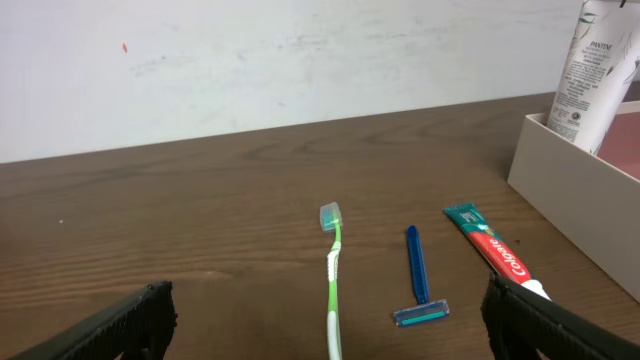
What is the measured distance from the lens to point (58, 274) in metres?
0.342

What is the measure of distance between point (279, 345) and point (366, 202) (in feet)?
0.656

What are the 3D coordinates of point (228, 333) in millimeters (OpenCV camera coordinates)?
(-78, 127, 269)

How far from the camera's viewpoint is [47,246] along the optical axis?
0.381m

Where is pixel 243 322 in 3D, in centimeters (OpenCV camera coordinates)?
(-6.8, 12.1, 27.7)

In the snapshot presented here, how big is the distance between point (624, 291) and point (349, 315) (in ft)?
0.766

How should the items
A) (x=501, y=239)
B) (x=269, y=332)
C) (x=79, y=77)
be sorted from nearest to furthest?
(x=269, y=332), (x=501, y=239), (x=79, y=77)

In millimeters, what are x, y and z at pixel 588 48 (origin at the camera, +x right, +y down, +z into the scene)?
(242, -120, 292)

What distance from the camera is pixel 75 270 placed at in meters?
0.344

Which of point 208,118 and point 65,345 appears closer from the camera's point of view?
point 65,345

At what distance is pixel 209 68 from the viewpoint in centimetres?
54.1

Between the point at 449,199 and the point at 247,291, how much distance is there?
25.5cm

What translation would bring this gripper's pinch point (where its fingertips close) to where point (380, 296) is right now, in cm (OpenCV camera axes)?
(5.2, 6.9, 19.2)

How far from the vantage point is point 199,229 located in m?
0.385

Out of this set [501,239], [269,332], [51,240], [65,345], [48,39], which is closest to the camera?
[65,345]

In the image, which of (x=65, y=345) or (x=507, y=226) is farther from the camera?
(x=507, y=226)

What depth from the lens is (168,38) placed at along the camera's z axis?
508 mm

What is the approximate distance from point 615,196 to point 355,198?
0.248 m

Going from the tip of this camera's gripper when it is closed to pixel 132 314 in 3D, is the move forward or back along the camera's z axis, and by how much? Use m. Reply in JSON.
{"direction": "back", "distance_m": 0.017}

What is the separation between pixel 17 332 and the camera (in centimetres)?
28.7

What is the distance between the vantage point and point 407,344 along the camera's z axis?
9.81 inches

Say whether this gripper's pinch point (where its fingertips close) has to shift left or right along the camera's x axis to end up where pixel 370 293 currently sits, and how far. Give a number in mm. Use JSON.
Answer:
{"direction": "right", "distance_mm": 44}

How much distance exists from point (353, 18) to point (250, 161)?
28.8 centimetres

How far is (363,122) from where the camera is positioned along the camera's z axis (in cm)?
60.5

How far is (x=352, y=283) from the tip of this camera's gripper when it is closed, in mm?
218

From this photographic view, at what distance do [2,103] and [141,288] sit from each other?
0.464 m

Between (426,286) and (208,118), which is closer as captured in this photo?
(426,286)
